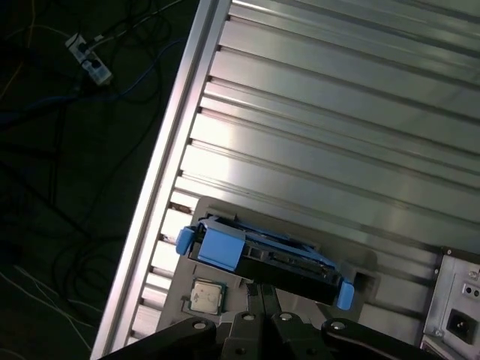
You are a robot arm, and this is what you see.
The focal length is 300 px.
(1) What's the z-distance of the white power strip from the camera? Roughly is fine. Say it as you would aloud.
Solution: one hundred eighteen centimetres
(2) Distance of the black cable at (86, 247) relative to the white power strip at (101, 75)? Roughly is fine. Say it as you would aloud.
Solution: sixty-nine centimetres
